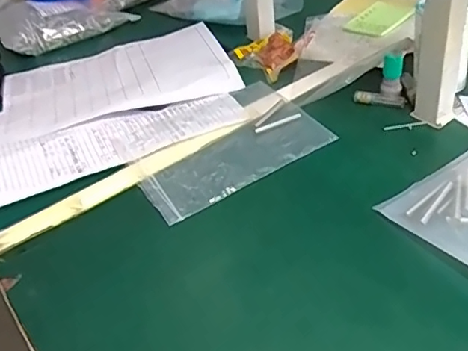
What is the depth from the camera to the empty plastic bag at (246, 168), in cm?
58.0
